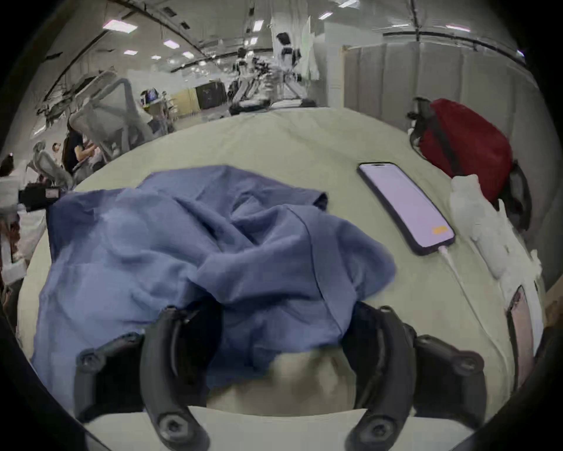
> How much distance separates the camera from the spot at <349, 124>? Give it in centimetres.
40.7
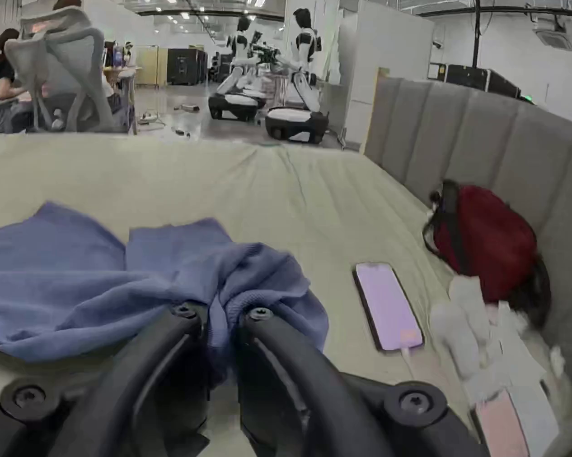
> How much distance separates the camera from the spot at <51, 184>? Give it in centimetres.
44.4
